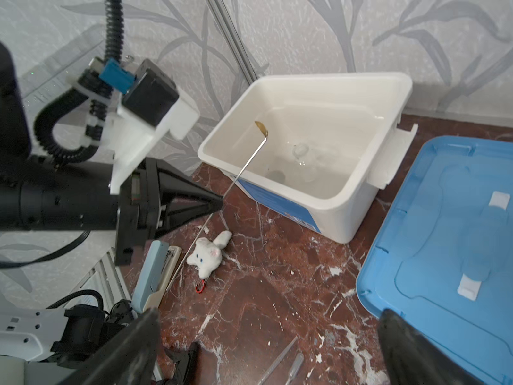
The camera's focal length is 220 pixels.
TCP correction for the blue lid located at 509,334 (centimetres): 29.0 right, 16.5 down
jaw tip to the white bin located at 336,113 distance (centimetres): 41.8
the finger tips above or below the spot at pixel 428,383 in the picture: above
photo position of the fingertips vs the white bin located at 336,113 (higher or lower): lower
